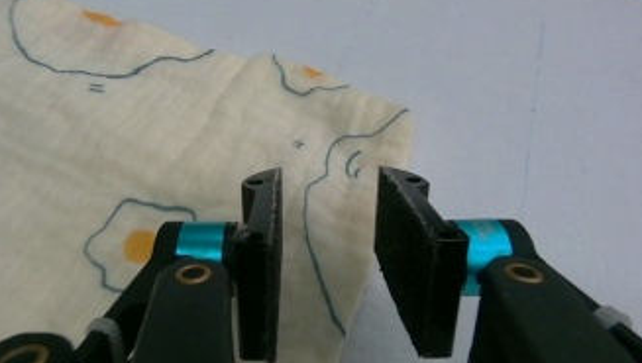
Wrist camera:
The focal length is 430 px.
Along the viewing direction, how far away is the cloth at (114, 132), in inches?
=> The depth is 5.3 inches.
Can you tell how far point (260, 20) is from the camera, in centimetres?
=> Somewhere near 17.2 centimetres.
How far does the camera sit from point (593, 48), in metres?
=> Point (593, 48) sits about 0.186 metres away.
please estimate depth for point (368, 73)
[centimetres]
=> Its depth is about 16.2 centimetres.
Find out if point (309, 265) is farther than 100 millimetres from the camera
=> Yes
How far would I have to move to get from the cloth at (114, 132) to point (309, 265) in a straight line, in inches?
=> They're about 3.0 inches apart.
